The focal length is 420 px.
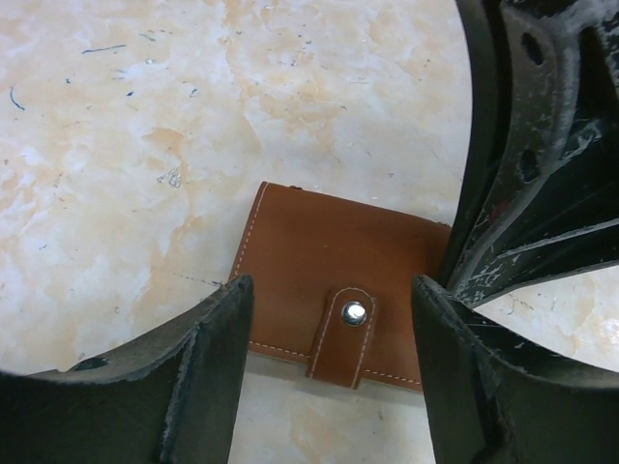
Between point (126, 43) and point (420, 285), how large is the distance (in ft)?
0.745

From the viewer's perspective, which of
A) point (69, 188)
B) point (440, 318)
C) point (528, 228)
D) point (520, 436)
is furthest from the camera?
point (69, 188)

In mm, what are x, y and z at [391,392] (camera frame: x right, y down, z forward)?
(35, 68, 174)

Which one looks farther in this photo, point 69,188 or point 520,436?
point 69,188

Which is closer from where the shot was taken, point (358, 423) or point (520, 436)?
point (520, 436)

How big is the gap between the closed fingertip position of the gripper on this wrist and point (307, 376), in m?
0.038

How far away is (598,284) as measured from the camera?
0.199m

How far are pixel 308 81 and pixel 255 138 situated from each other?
0.167 feet

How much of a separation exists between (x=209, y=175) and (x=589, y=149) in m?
0.165

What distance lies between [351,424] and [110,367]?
0.402 feet

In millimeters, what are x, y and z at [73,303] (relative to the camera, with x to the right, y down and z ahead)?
(-102, 31, 185)

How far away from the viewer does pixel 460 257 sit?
0.493ft

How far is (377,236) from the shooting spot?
0.605 feet

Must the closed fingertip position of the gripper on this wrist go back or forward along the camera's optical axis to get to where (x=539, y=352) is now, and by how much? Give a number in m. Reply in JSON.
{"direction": "back", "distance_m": 0.069}

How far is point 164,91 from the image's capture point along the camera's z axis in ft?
0.778

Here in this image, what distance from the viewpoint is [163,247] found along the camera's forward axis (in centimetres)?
19.8

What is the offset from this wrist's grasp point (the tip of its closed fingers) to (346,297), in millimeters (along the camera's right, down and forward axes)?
(7, 7, 20)

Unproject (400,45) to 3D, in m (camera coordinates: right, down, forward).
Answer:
(0.058, -0.119, 0.263)

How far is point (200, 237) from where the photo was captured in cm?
20.1

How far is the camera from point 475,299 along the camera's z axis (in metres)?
0.161

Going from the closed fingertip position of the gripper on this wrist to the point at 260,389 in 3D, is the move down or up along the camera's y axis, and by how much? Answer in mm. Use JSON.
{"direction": "down", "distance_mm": 46}

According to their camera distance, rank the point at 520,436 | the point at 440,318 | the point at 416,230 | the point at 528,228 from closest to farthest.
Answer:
the point at 520,436, the point at 440,318, the point at 528,228, the point at 416,230

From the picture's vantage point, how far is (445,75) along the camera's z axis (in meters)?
0.254

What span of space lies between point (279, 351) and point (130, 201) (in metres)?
0.107

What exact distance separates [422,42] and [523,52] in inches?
7.59

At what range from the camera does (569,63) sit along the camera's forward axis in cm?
8.1

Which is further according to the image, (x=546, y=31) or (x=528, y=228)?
(x=528, y=228)
